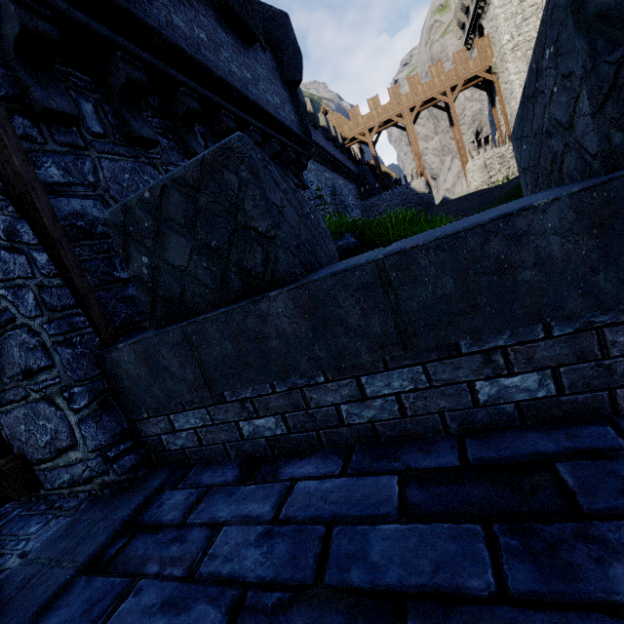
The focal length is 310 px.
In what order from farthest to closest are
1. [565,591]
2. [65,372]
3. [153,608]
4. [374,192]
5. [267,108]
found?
1. [374,192]
2. [267,108]
3. [65,372]
4. [153,608]
5. [565,591]

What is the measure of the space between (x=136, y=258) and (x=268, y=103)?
6308 mm

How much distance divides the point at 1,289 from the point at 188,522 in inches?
76.9

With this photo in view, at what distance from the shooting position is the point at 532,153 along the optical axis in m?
2.14

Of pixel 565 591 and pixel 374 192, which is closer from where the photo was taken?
pixel 565 591

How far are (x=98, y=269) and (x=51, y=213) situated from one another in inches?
22.4

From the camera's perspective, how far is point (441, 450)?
1631 millimetres

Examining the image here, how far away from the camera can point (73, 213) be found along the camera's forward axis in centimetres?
281

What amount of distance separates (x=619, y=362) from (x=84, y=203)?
402 centimetres

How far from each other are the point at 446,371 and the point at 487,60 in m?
37.6

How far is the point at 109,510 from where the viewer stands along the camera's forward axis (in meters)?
2.13

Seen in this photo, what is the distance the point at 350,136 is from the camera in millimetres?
32750

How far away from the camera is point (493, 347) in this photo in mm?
1532

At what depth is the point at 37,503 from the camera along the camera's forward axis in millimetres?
2643

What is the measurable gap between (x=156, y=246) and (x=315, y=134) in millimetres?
25134

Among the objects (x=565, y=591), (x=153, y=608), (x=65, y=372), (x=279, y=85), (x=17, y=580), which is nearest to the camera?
(x=565, y=591)

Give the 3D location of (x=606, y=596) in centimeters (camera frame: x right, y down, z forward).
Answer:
(83, 80, 88)

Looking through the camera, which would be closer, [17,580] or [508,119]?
[17,580]

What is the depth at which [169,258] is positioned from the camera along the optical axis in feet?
7.54

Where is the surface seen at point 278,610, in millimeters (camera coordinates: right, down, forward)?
(-126, 1120, 1169)

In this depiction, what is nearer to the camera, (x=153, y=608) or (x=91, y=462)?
(x=153, y=608)

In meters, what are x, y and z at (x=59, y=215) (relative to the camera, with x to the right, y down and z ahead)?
(-2.17, -0.83, 2.69)

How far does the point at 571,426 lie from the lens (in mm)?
1463
